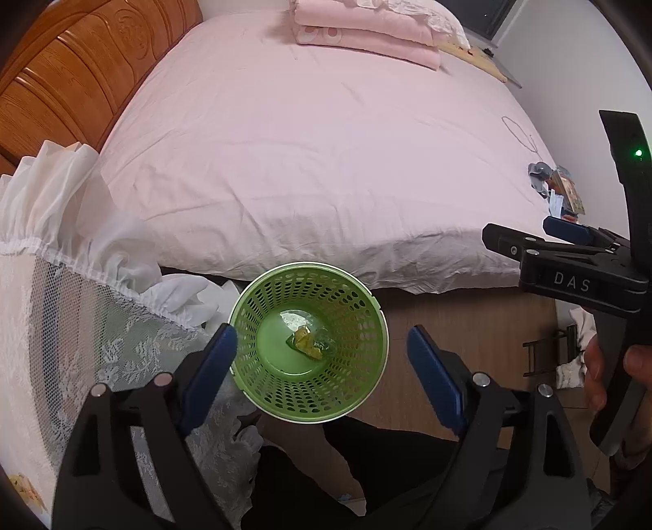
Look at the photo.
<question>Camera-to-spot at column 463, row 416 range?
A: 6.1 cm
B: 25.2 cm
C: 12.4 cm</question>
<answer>A: 6.1 cm</answer>
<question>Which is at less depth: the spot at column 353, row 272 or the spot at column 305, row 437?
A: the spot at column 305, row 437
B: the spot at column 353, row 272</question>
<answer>B: the spot at column 353, row 272</answer>
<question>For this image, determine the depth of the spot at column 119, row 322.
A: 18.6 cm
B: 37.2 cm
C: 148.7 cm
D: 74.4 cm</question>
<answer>A: 18.6 cm</answer>
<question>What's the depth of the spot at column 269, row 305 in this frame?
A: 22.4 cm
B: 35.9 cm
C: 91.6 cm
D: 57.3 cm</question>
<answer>D: 57.3 cm</answer>
